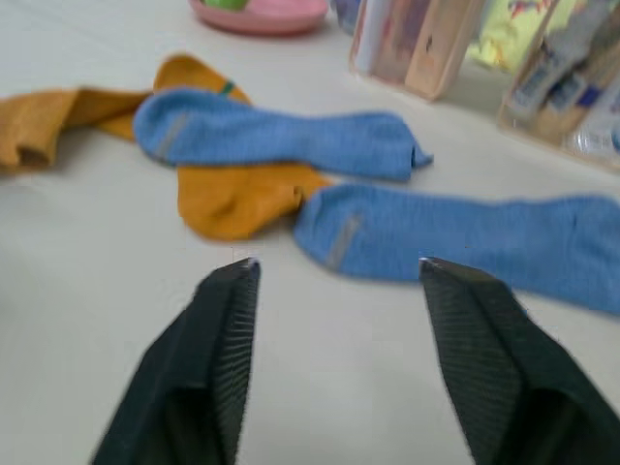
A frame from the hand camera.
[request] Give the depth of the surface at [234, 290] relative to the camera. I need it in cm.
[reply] Close to 7.7 centimetres.
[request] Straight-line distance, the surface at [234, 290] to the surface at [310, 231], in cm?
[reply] Somewhere around 13.8 centimetres.
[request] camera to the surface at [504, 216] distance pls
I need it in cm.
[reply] I'd estimate 24.5 centimetres.
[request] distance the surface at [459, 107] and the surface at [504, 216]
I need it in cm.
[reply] Roughly 19.0 centimetres.
